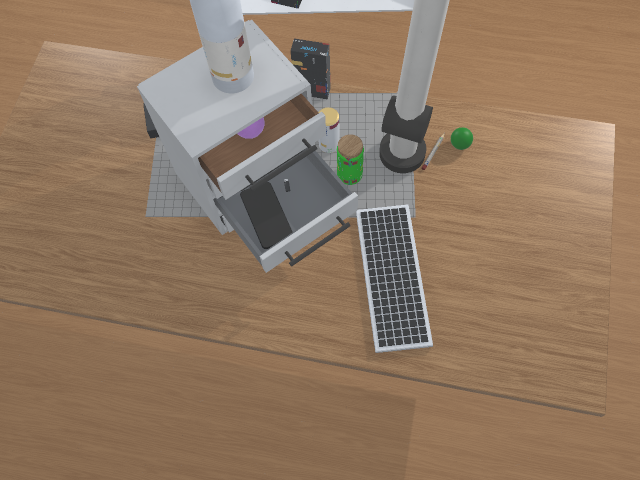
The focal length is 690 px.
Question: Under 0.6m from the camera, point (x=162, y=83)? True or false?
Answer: False.

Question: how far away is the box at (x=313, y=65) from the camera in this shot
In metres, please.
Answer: 1.72m.

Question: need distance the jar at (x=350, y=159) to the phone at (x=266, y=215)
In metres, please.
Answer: 0.24m.

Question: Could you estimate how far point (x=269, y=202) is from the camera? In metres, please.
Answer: 1.59m.

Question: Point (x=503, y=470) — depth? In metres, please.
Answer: 2.19m.

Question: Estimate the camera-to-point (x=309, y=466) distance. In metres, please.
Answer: 2.22m.

